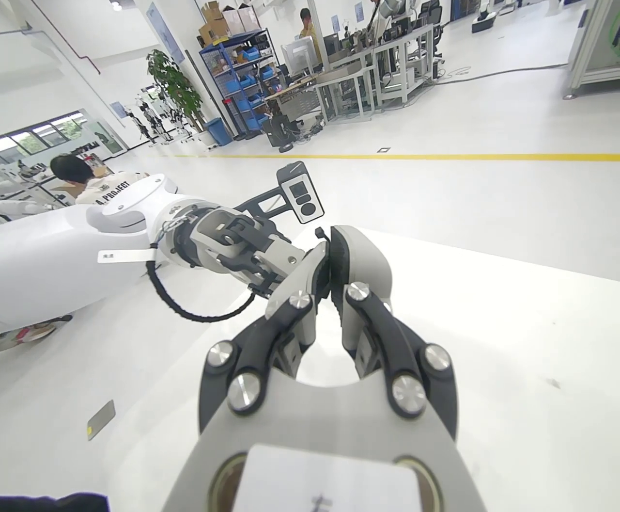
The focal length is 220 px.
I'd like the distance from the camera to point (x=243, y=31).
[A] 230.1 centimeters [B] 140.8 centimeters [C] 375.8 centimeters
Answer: [C]
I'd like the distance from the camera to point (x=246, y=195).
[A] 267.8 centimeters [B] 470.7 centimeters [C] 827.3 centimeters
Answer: [A]
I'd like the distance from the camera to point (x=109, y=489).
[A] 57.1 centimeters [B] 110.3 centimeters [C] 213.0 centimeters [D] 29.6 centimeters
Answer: [D]
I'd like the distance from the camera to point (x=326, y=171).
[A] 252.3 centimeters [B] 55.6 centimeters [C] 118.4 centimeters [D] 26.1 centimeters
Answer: [A]
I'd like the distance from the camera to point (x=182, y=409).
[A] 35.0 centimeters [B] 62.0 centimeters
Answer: [A]
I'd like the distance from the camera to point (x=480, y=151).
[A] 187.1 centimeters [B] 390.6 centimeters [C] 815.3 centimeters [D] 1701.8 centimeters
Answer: [A]
